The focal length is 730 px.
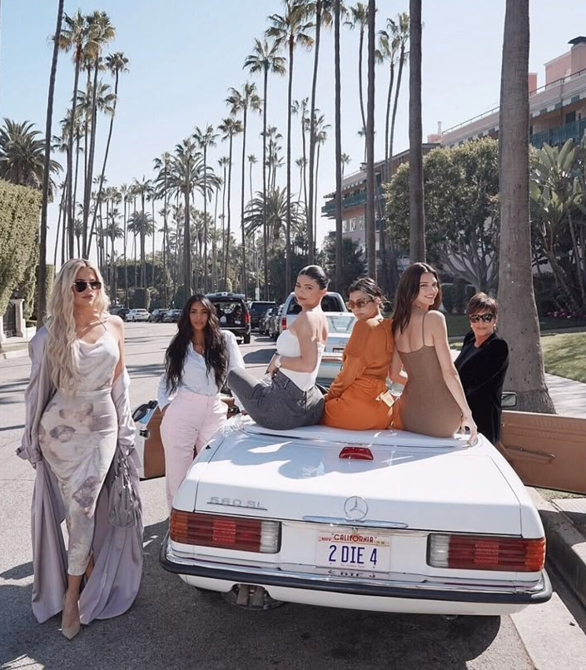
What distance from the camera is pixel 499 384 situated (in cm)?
515

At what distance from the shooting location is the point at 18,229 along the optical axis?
34387 mm

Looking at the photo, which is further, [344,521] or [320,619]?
[320,619]

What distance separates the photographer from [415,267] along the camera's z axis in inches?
177

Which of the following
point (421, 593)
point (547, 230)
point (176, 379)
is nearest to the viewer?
point (421, 593)

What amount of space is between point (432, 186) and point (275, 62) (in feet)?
85.2

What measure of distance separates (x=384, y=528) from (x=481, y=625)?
1.38 metres

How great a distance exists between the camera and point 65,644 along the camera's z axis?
373 cm

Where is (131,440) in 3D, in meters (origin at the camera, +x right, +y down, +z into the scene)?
(-0.92, 0.61, 4.21)

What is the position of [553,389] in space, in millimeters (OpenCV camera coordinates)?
(4805, 1012, 13527)

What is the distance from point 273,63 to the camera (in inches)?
2249

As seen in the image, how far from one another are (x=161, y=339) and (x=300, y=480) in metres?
32.6

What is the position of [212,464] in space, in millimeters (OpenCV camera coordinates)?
(-390, 631, 3565)

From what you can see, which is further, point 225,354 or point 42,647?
point 225,354

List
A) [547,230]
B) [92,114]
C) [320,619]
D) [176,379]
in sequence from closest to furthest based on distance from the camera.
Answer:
[320,619] → [176,379] → [547,230] → [92,114]

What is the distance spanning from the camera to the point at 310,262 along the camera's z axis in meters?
42.9

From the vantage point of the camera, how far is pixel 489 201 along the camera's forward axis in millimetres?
35104

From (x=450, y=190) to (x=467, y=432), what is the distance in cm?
3310

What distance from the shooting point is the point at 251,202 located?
256ft

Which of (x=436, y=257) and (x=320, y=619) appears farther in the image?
(x=436, y=257)

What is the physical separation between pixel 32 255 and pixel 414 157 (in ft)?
89.7

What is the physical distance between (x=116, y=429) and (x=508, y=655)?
2384 mm

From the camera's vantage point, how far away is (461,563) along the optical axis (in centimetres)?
317
